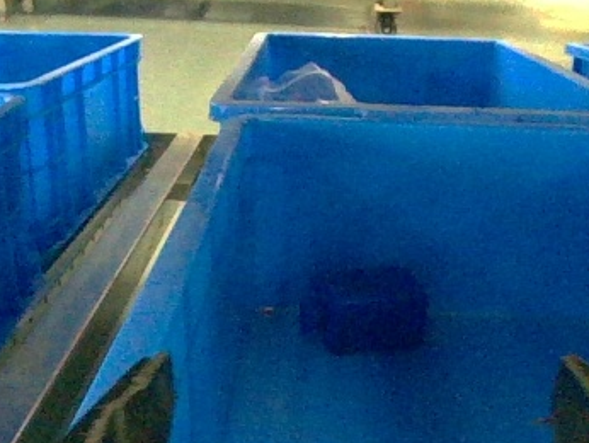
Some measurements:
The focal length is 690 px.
Q: what is distance of the blue bin at 254,133 to the camera
A: 49.7 cm
Q: what is distance of the spot at 325,372 to the camera
A: 47.1 cm
Q: what is distance of the spot at 29,326 to the camera
A: 52.0 cm
Q: what is distance of the spot at 307,196 to the camera
A: 51.7 cm
Q: what is distance of the spot at 394,353 to the camera
A: 49.3 cm
Q: what is distance of the spot at 373,310 to the camera
A: 48.0 cm
Q: Please determine how far apart the spot at 373,310 and the blue bin at 254,133 are.
A: 15.3 cm
